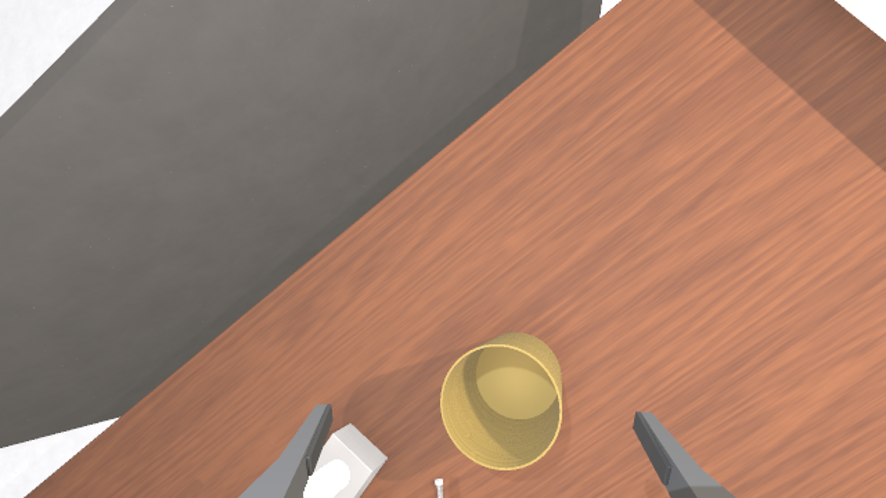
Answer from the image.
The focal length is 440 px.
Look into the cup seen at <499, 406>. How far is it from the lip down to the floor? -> 145 millimetres.
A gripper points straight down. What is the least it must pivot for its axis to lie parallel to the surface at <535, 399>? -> 90°.
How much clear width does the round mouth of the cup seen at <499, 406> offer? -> 92 millimetres.
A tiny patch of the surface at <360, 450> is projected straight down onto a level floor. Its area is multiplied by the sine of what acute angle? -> 1°.
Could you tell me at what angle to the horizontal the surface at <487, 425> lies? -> 90°.
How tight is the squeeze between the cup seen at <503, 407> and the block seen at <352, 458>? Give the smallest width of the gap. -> 134 millimetres.
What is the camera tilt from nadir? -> 16°.
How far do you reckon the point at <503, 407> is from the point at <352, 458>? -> 174 millimetres.
